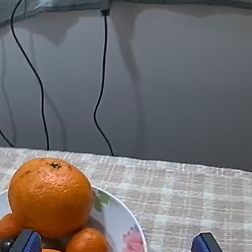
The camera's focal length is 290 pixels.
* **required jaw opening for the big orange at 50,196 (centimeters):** 7.0
